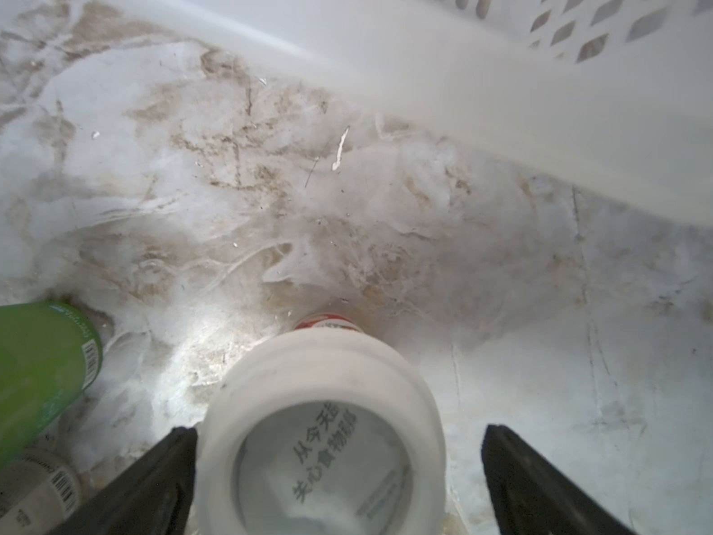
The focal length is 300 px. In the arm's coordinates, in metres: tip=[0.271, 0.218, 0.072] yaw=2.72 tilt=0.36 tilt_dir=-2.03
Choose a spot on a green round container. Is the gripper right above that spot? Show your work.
Green round container: at (23, 354)
Going straight down, the gripper lands at: (342, 363)
Offset right in the image ≈ -0.120 m
Offset up in the image ≈ 0.020 m
Image right, in the arm's axes = (cos(yaw), sin(yaw)) = (cos(2.72), sin(2.72)) = (-0.912, 0.409)
Image up, in the arm's axes = (-sin(yaw), cos(yaw)) = (-0.409, -0.912)
Move = offset right * image right + offset up * image up = -0.120 * (-0.912, 0.409) + 0.020 * (-0.409, -0.912) = (0.101, -0.067) m
New position = tip + move = (0.271, 0.218) + (0.101, -0.067) = (0.372, 0.151) m
Length of the move = sqrt(0.101^2 + (-0.067)^2) = 0.121 m
Lined up (within 0.02 m)? 0.121 >= 0.02, so no
